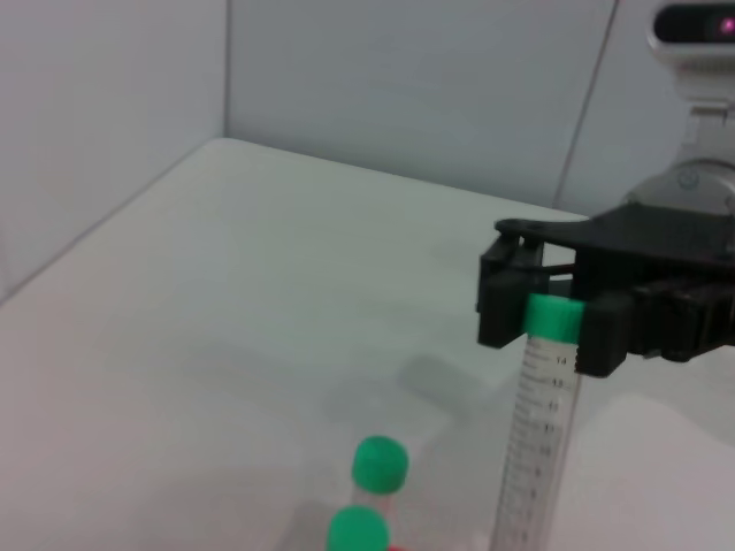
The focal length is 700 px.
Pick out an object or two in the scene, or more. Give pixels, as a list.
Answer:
- tube (531, 449)

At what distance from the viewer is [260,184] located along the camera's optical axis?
0.70 meters

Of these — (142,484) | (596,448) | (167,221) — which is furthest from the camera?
(167,221)

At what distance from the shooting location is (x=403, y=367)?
492 millimetres

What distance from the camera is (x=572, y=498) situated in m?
0.42

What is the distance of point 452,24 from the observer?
27.54 inches

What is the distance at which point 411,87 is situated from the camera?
0.74m

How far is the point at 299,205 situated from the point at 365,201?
71mm

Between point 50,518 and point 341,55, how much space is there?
536mm

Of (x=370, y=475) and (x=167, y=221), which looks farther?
(x=167, y=221)

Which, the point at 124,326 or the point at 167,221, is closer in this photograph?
the point at 124,326

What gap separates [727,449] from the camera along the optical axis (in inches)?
18.75

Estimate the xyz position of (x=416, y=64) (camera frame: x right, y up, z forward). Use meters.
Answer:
(0.051, 0.217, 0.725)

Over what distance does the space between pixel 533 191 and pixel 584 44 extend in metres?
0.16

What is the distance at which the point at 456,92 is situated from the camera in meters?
0.73

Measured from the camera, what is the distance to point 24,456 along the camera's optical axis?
377 mm

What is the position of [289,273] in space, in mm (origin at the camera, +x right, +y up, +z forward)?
(-64, 2, 571)

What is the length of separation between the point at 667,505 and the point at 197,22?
566 mm
